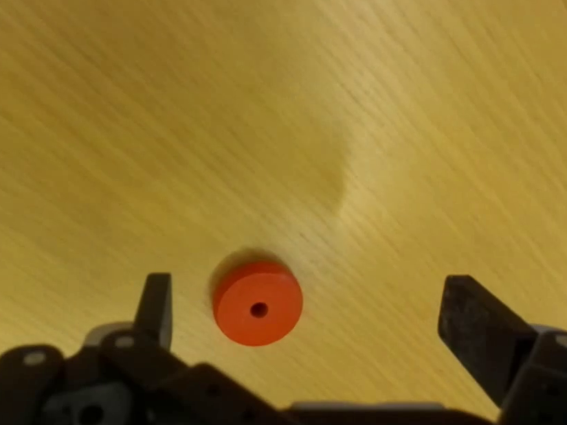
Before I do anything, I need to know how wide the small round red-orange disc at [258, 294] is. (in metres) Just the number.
0.04

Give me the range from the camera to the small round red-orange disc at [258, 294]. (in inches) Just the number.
8

